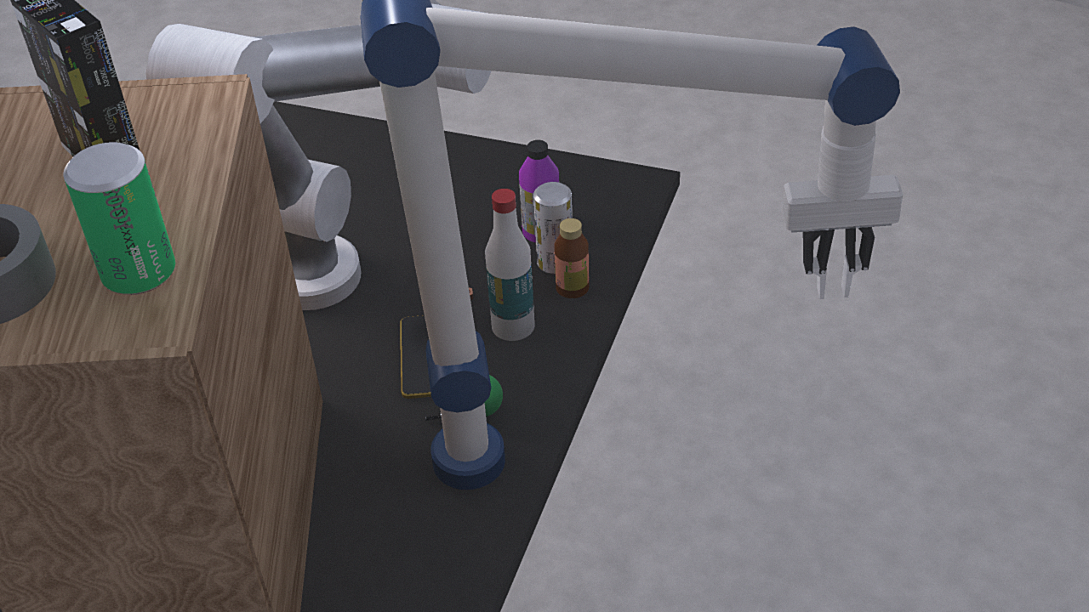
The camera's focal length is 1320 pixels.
In this photo, does the bottle at (571, 260) lie less than 4m from the point the shot was taken from?
[A] No
[B] Yes
Answer: B
How much more depth does the can at (550, 220) have than the box at (75, 73)?
[A] 1.05m
[B] 0.66m
[C] 0.42m
Answer: B
What's the camera's distance to point (774, 170)?
[A] 3.31m
[B] 1.99m
Answer: A
How far does point (597, 76) lie from the point of view of this shot?
[A] 2.54m
[B] 1.27m
[C] 5.09m
[D] 10.18m
Answer: B
Compare point (682, 116) with point (575, 584): which one is closer to the camera?
[A] point (682, 116)
[B] point (575, 584)
Answer: B
Looking at this photo, what's the depth of point (120, 548)?
[A] 1.94m
[B] 1.28m
[C] 2.95m
[D] 4.49m
Answer: B
Are the camera and point (276, 379) separated by more than 0.9m?
[A] No
[B] Yes
Answer: B
distance from camera to point (886, 562)?
[A] 2.45m
[B] 4.84m
[C] 3.45m
Answer: A
